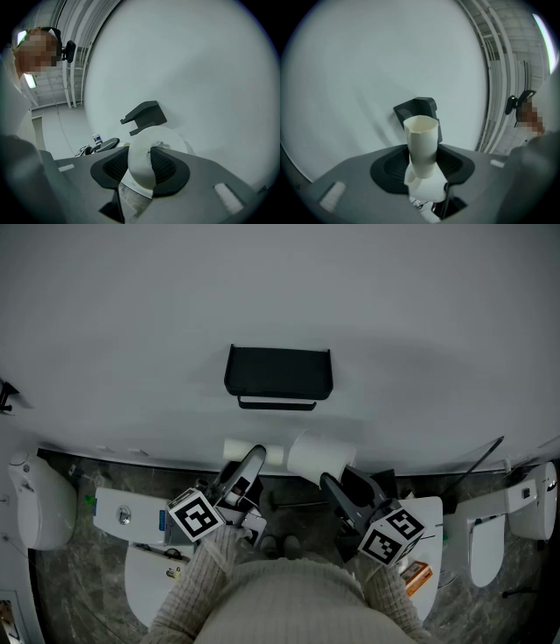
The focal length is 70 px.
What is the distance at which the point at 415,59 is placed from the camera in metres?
0.194

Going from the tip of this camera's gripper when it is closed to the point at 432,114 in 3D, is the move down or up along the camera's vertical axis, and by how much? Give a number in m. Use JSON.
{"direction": "up", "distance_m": 0.046}

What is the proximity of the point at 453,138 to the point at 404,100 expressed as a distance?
0.406 meters

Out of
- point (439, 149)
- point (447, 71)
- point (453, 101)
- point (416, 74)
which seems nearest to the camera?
point (439, 149)

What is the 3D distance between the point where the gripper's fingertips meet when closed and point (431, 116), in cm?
8.4

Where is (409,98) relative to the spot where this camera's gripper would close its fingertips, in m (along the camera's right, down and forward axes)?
(-0.048, -0.100, 0.113)

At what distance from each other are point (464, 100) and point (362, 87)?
516 millimetres

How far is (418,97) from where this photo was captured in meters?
0.219

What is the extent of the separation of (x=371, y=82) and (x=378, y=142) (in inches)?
7.98

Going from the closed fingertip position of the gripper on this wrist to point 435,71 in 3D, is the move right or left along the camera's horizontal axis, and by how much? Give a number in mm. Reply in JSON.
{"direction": "right", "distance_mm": 49}

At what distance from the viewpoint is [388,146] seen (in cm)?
21.8

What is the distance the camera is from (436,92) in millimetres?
267

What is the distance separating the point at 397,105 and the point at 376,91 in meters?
0.080

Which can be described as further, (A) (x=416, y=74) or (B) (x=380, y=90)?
(A) (x=416, y=74)

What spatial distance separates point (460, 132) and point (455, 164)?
462 millimetres

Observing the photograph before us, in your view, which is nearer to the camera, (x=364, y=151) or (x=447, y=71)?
(x=364, y=151)

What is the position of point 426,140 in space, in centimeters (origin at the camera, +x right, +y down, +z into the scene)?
(0.6, 3.1, 6.7)

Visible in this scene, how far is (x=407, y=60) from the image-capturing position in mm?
184

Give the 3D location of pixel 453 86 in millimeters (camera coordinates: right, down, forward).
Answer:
(169, -129, 310)

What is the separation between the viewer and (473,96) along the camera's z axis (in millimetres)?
449

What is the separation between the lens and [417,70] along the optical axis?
209 mm

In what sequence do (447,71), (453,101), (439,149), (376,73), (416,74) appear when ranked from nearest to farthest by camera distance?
(439,149) → (376,73) → (416,74) → (447,71) → (453,101)

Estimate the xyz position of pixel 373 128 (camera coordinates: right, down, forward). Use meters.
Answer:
(-0.154, 0.055, 0.187)

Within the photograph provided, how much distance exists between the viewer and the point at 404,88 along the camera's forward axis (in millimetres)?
208

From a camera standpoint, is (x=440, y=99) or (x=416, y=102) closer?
(x=416, y=102)

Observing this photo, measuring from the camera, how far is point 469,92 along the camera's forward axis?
0.413 m

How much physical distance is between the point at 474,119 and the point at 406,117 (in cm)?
66.8
